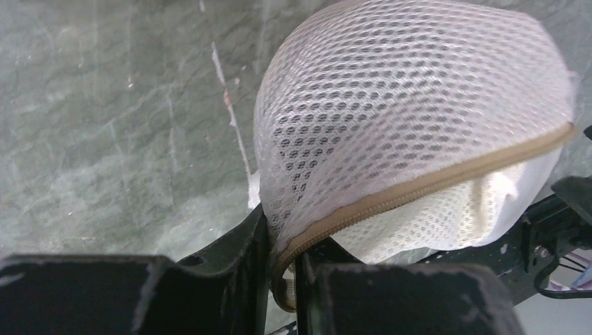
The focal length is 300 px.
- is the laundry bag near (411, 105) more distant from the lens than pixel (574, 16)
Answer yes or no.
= No.
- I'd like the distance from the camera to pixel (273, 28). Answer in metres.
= 0.184
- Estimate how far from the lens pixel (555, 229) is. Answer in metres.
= 0.338
